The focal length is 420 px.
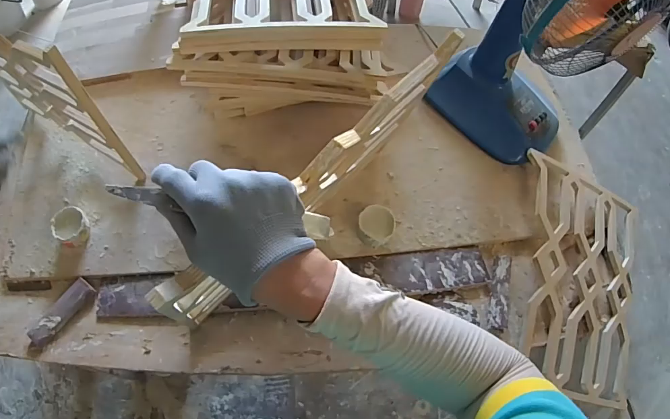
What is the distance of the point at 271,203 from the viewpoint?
29.6 cm

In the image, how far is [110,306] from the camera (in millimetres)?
572

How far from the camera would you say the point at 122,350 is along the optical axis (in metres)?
0.53

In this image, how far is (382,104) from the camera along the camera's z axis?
0.42 metres

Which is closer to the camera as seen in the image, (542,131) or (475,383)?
(475,383)

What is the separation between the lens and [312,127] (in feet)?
2.55

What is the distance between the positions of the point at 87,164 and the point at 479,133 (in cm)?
76.0

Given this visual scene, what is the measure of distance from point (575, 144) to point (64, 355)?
1.08 meters

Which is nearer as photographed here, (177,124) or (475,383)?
(475,383)

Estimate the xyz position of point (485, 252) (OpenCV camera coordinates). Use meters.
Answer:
(0.266, 0.074, 0.694)

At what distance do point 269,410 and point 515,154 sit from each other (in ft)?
3.55

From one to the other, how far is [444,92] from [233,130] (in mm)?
425

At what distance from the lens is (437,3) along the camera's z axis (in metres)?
2.19

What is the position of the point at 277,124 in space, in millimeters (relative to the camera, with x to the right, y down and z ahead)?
(-105, -160, 763)

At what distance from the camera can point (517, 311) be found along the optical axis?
2.095 feet

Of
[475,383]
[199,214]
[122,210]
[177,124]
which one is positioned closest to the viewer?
[199,214]

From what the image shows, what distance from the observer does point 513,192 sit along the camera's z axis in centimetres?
75.0

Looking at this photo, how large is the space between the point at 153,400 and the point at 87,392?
25.4 centimetres

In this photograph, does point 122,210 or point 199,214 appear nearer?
point 199,214

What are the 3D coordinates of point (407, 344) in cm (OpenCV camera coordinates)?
(5.9, 10.6, 31.4)

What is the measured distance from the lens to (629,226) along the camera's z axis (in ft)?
2.42

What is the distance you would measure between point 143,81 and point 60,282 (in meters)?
0.44

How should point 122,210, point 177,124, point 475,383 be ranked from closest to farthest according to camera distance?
point 475,383, point 122,210, point 177,124
